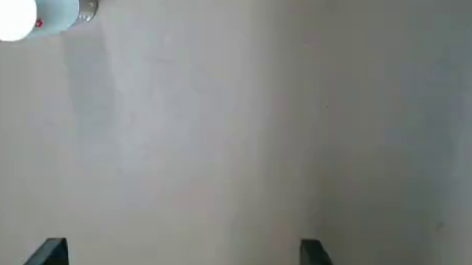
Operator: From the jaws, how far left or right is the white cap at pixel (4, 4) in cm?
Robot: 17.9 cm to the left.
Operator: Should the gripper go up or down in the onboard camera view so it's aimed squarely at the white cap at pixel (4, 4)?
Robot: Up.
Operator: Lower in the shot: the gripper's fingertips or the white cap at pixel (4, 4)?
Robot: The gripper's fingertips.
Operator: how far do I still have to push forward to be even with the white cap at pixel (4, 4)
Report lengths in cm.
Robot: 21.2 cm.
